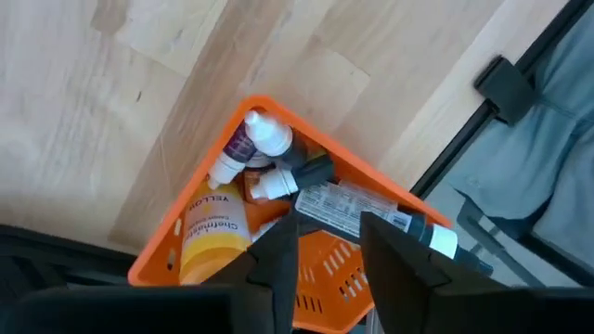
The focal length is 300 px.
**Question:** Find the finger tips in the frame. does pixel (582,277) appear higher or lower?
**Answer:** Pixel (582,277) is lower in the frame.

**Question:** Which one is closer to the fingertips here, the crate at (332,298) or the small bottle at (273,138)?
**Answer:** That would be the small bottle.

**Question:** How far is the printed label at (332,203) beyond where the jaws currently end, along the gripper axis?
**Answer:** That'd be 5.6cm.

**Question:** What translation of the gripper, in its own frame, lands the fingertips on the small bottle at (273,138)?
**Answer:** The gripper should go 2.2cm left, 2.3cm up and 3.1cm forward.

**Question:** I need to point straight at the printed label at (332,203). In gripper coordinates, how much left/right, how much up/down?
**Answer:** Shift 0.8cm right and 2.0cm down.

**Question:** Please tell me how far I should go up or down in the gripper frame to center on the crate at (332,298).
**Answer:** In the gripper's own frame, the vertical correction needed to align with the crate at (332,298) is 10.9cm down.

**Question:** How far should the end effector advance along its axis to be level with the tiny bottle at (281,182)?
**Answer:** Estimated 4.8cm.

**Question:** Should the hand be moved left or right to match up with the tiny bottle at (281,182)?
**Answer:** Easy: left.

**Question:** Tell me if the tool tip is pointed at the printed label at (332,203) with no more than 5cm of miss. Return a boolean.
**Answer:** true

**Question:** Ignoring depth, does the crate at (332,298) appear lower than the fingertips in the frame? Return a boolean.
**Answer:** True.

